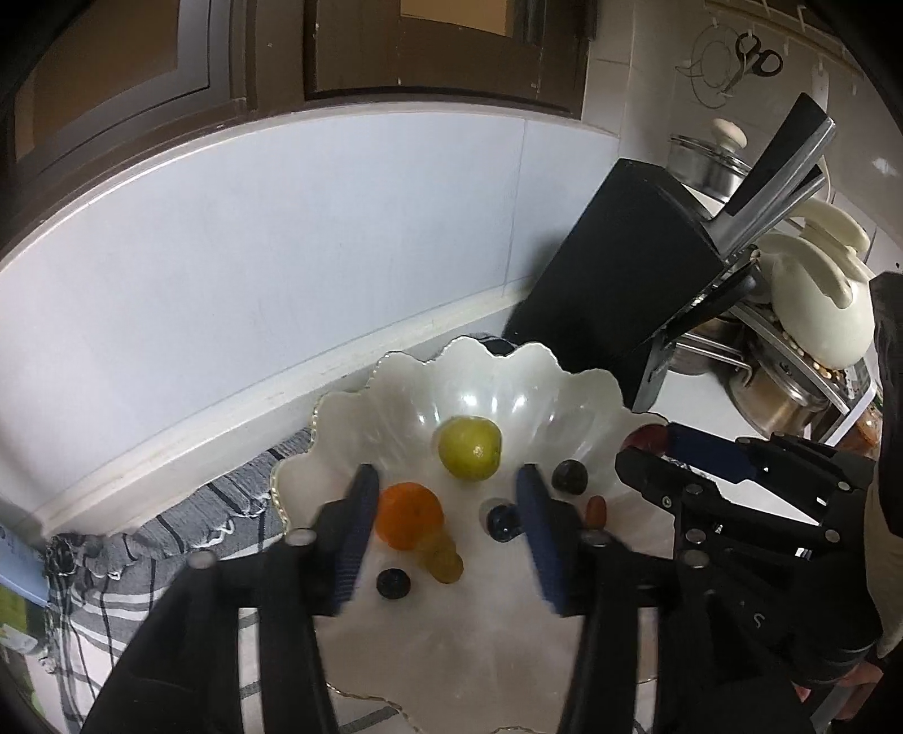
[request] To pick up the yellow fruit at column 468, row 447, how wide is it across?
(A) 1.8 inches
(B) 0.9 inches
[reply] A
